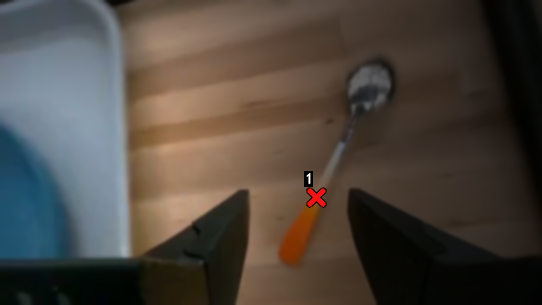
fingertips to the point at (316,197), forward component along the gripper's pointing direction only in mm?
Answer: 82
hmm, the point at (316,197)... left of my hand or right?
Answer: right
